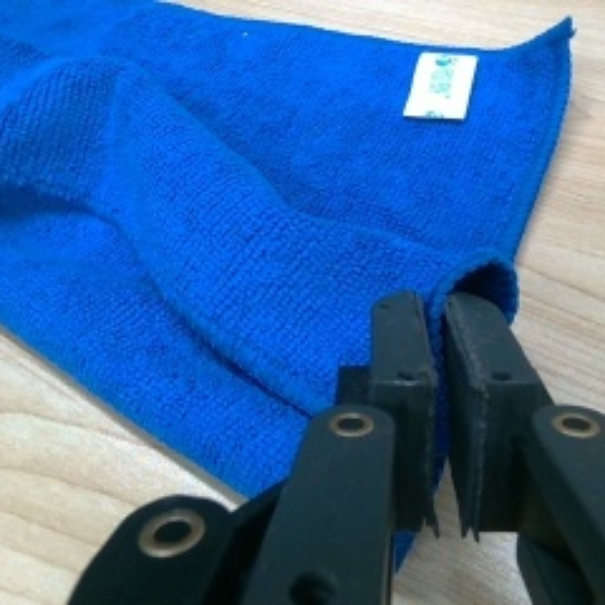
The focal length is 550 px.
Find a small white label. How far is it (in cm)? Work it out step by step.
Location: (442, 86)
Edges: (411, 81), (469, 91)
Apparent size = sqrt((469 - 411)^2 + (91 - 81)^2) = 59 px
Actual size: about 2.0 cm
Distance = focal length * actual size / apparent size = 550 * 2.0 / 59 = 18.6 cm
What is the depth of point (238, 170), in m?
0.163
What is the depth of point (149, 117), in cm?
17.8
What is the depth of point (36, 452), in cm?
13.8
